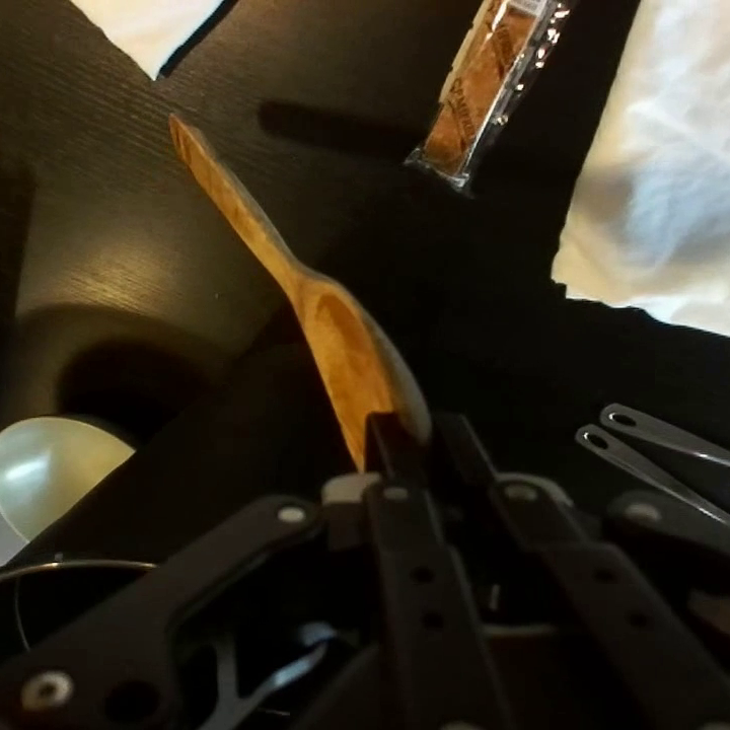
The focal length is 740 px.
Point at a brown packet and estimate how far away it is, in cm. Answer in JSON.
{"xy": [513, 37], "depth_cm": 40.0}
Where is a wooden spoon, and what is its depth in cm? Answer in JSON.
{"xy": [365, 371], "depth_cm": 17.6}
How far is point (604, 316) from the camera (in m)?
0.47
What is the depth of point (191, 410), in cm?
48.7
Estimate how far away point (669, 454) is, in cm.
51.0
